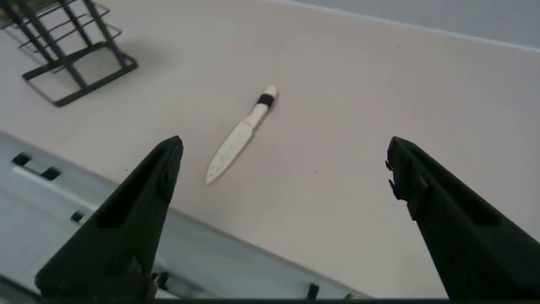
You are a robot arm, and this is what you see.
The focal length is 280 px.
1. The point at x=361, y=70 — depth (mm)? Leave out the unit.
442
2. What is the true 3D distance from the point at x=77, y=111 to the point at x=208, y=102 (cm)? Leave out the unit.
19.0
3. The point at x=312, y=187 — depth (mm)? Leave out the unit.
320
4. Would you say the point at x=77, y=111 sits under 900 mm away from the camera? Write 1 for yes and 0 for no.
1
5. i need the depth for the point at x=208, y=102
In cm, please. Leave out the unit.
39.9
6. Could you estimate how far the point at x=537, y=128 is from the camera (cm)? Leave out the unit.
37.1
